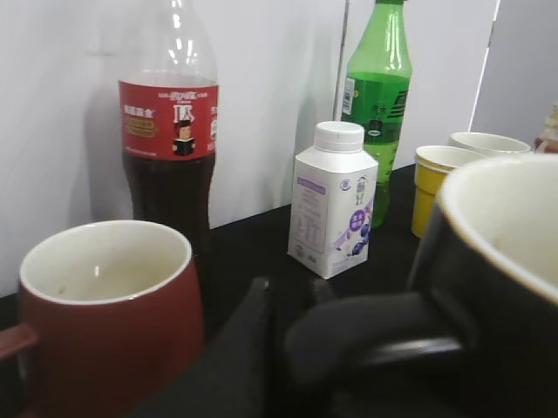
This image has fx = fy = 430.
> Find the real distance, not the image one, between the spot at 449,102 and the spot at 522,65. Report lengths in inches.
roughly 5.9 in
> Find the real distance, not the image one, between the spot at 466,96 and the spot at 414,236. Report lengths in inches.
roughly 17.3 in
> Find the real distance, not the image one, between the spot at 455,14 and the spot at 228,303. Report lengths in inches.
roughly 22.3 in
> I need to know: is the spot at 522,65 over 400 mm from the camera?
yes
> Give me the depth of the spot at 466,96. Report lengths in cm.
roughly 76.4 cm
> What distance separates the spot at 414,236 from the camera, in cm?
roughly 43.5 cm
